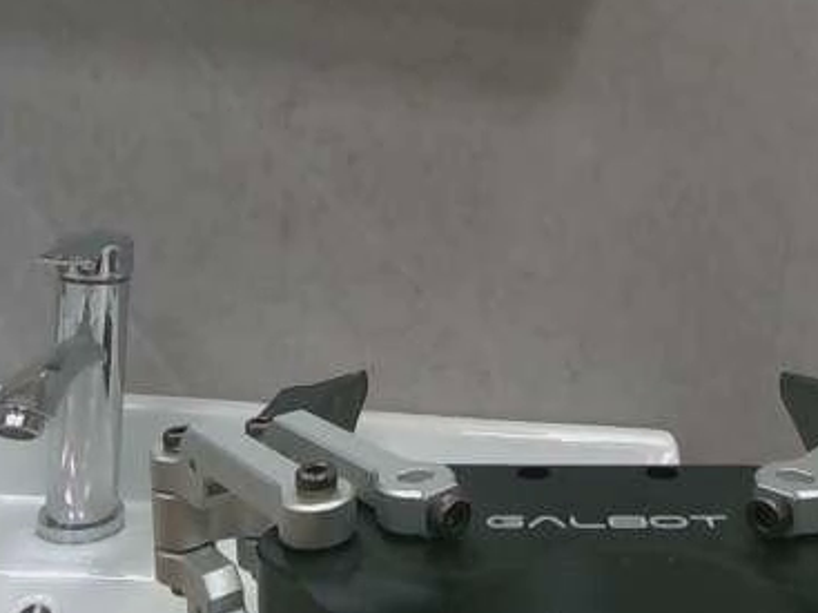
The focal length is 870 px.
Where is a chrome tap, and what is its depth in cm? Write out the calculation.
Pixel: (88, 386)
Endpoints: (51, 540), (64, 239)
Size in pixels = √((64 - 51)² + (540 - 239)²) = 301 px
True size ≈ 19.1 cm
Depth = focal length · true size / size in pixels = 870 · 19.1 / 301 = 55.2 cm
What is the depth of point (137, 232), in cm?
61.6
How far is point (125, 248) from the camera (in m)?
0.539
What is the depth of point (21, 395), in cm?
44.5
